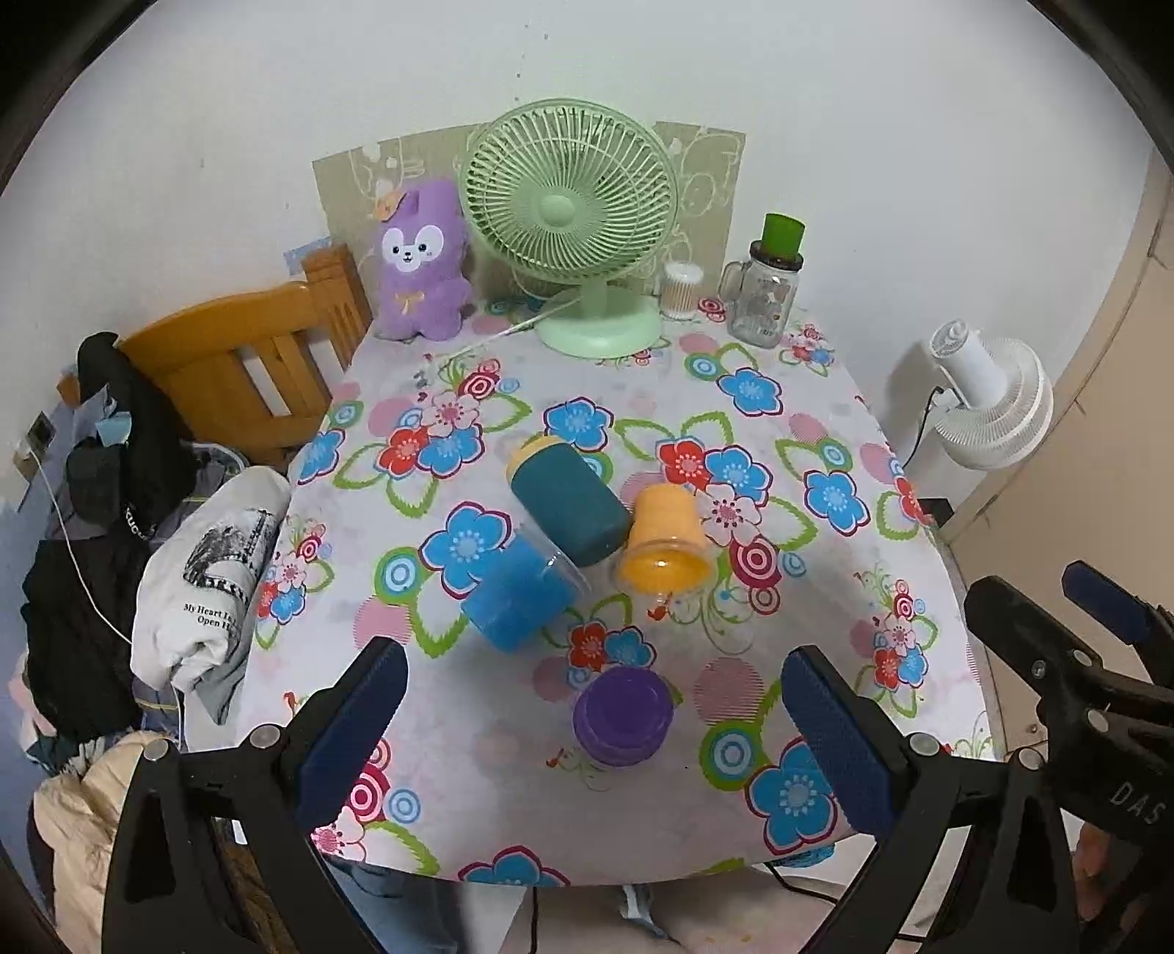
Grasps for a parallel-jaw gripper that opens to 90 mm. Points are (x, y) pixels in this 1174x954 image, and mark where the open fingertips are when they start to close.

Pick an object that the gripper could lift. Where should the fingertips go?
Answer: [[481, 571], [563, 625]]

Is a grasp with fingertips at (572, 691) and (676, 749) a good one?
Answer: Yes

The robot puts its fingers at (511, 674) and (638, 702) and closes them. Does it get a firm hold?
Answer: No

